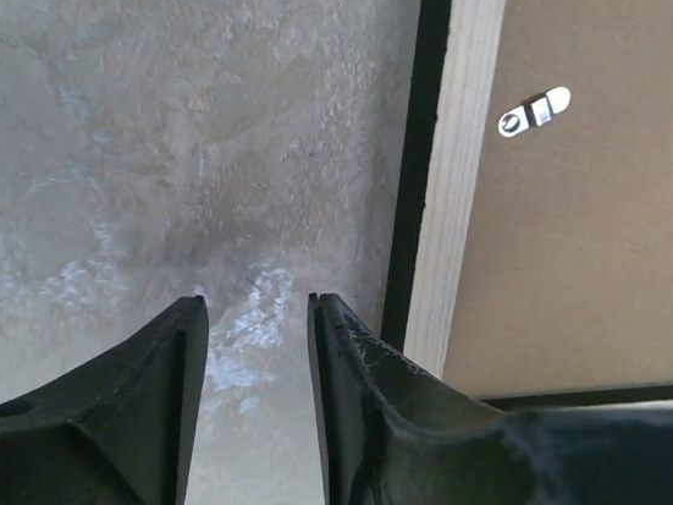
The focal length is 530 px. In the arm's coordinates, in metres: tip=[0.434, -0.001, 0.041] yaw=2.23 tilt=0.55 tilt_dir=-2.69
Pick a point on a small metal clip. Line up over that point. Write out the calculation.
Small metal clip: at (536, 113)
Spot straight below the gripper: (254, 271)
Gap right in the picture ≈ 0.091 m
Gap up in the picture ≈ 0.051 m
Picture right, in the arm's axes = (cos(yaw), sin(yaw)) = (cos(2.23), sin(2.23)) = (-0.612, 0.790)
Picture up, in the arm's axes = (-sin(yaw), cos(yaw)) = (-0.790, -0.612)
Move = gap right × picture right + gap up × picture up = 0.091 × (-0.612, 0.790) + 0.051 × (-0.790, -0.612) = (-0.096, 0.041) m
Goal = tip + move = (0.434, -0.001) + (-0.096, 0.041) = (0.338, 0.040) m
Distance to move = √((-0.096)² + 0.041²) = 0.104 m
Already lined up (within 0.02 m)? 0.104 ≥ 0.02, so no
